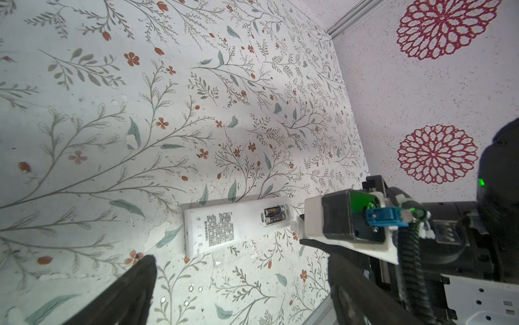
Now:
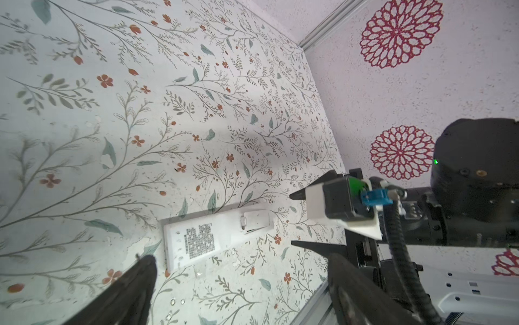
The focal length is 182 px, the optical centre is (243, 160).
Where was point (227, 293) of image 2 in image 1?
[243, 284]
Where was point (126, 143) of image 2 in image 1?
[150, 125]
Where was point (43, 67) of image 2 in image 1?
[72, 41]
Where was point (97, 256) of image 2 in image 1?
[120, 236]
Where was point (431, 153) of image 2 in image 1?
[470, 158]
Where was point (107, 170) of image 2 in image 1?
[132, 151]
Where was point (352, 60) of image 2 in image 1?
[386, 50]
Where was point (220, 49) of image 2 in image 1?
[247, 32]
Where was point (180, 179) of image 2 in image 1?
[201, 165]
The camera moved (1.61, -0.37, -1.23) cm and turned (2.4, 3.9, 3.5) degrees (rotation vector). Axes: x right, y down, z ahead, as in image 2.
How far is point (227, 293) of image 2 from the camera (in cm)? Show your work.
In image 1: (243, 284)
Lens distortion: small, but non-square pixels can throw off triangulation
Depth ≈ 24.8 cm
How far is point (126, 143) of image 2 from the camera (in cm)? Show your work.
In image 1: (150, 125)
Lens distortion: small
Corrected for the turn = (150, 125) rotated by (-2.4, -3.9, -3.5) degrees = (133, 138)
Disparity in x = 133 − 126 = 7 px, too small to triangulate
Depth ≈ 22.1 cm
